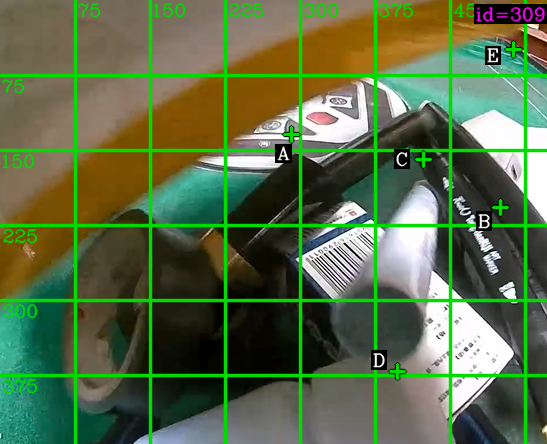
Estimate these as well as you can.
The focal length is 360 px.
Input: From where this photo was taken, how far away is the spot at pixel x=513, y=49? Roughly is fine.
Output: 489 mm.
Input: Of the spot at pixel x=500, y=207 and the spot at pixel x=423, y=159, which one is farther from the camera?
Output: The spot at pixel x=423, y=159.
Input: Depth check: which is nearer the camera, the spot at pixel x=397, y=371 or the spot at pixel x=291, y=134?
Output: The spot at pixel x=397, y=371.
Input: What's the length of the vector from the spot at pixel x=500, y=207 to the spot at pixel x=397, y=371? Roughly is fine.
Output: 84 mm.
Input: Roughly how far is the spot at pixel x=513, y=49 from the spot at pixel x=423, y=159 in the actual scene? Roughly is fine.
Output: 587 mm.
